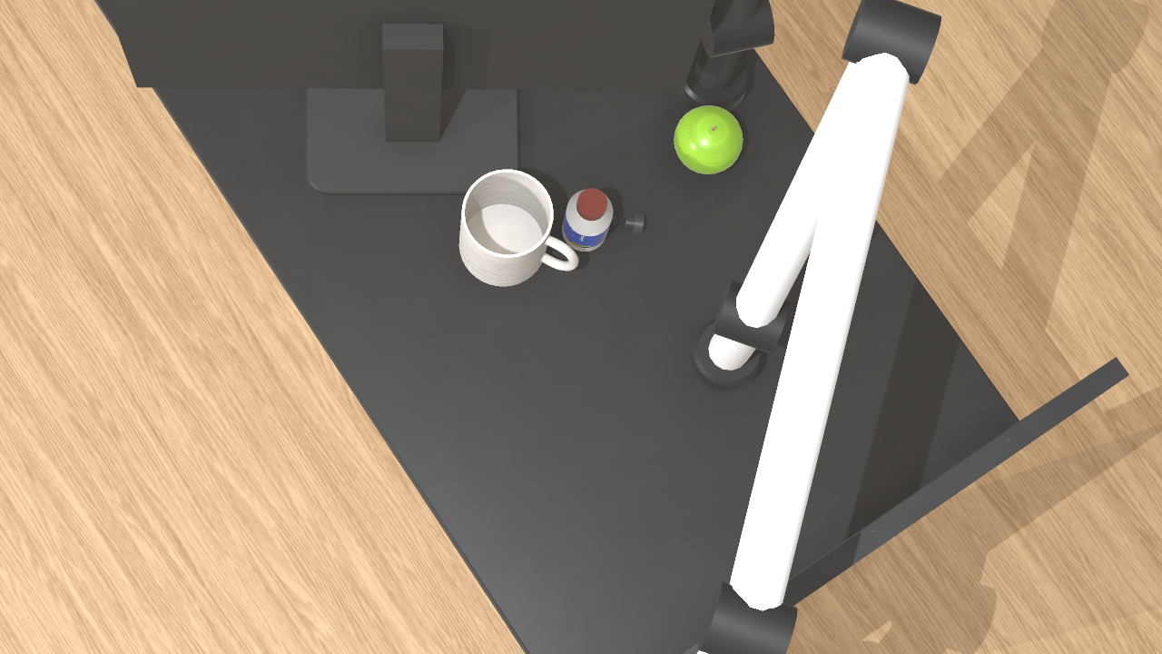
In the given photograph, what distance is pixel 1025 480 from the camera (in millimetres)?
3046

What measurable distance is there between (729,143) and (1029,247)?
108.4 centimetres

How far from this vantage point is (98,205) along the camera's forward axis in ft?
9.94

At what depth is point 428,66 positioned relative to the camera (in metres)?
1.98

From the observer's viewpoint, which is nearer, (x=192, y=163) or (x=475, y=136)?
(x=475, y=136)

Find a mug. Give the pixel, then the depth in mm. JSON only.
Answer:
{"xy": [509, 228], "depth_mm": 2190}

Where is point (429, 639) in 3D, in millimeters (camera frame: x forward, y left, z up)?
(2929, 208, -429)

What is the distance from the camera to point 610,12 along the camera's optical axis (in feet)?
6.33

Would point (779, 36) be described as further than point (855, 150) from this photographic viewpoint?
Yes

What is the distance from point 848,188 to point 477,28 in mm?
512

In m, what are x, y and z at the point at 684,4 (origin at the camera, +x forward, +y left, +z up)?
(1.913, -0.093, 0.290)

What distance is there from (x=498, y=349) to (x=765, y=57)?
114.0 cm

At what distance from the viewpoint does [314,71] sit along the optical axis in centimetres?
206.1

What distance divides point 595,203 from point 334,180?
0.28 m

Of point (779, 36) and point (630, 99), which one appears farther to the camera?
point (779, 36)

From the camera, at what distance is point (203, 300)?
3.01 meters

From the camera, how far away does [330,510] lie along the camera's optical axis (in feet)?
9.70

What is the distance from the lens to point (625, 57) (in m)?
2.04
